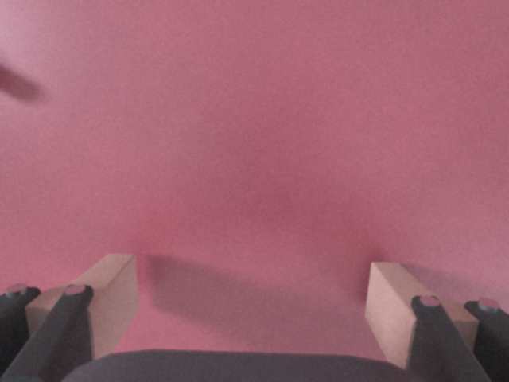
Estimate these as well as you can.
How far from the tips of my gripper is the surface at 59,54? Use a full sentence.

The surface at 59,54 lies roughly 3.8 inches from the fingertips.

What's the distance from the claw tips to the surface at 188,49? Use a full sentence.

From the fingertips, the distance to the surface at 188,49 comes to 3.2 inches.

Sideways distance, fingertips to the surface at 28,79? Use a full sentence.

Compared with the fingertips, the surface at 28,79 sits off to the side by 2.8 inches left.

How far does the arm still need to advance before the fingertips are even with the surface at 28,79? Use a full sentence.

Along the tool axis, the surface at 28,79 sits beyond the tool tip by 0.3 inches.

